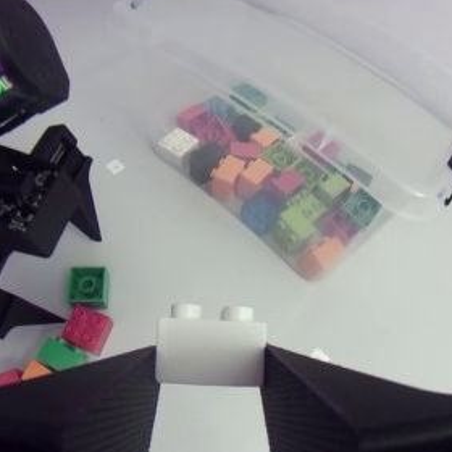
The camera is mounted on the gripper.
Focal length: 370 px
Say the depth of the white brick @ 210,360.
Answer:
10.0cm
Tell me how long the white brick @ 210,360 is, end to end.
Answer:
3.0cm
